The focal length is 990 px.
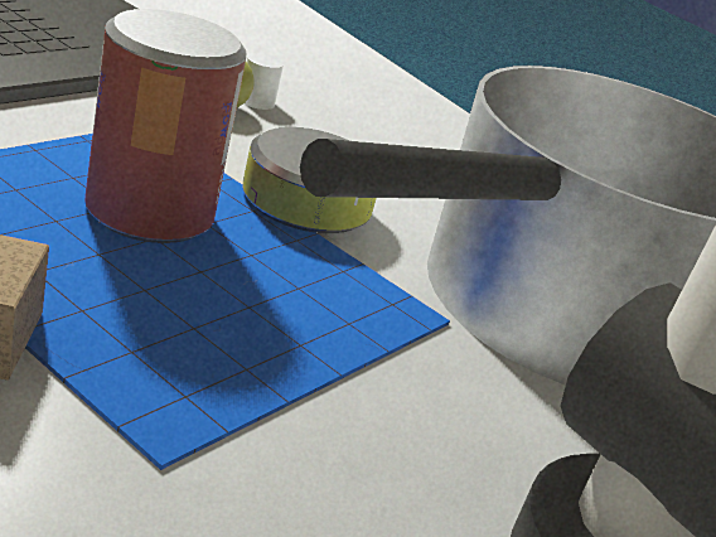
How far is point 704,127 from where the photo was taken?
0.637m

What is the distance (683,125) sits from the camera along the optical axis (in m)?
0.645

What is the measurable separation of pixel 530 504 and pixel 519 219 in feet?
0.557

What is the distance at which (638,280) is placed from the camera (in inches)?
19.55

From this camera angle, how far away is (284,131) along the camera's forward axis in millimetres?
638

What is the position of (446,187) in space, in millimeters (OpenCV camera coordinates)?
(37, -34, 417)

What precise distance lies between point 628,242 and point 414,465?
0.154m

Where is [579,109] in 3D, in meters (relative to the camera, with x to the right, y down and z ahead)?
(0.147, -0.106, 0.655)

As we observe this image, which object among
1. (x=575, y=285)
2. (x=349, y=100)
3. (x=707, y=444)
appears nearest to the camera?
(x=707, y=444)

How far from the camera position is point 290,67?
858 mm

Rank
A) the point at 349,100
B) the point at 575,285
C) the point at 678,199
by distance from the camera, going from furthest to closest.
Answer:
1. the point at 349,100
2. the point at 678,199
3. the point at 575,285

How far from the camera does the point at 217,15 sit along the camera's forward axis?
0.930 meters

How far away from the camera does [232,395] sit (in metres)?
0.454

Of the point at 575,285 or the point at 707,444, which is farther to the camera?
the point at 575,285

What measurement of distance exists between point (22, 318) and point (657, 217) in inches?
11.70

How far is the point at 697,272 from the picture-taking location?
34.3 cm

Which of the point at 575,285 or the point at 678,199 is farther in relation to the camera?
the point at 678,199

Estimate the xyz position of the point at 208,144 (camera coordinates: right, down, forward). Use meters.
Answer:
(-0.079, -0.066, 0.529)

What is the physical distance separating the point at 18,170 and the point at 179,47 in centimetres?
14.4

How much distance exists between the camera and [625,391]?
0.352 meters

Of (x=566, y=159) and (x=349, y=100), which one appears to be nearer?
(x=566, y=159)

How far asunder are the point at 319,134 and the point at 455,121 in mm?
227

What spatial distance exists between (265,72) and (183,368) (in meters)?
0.344
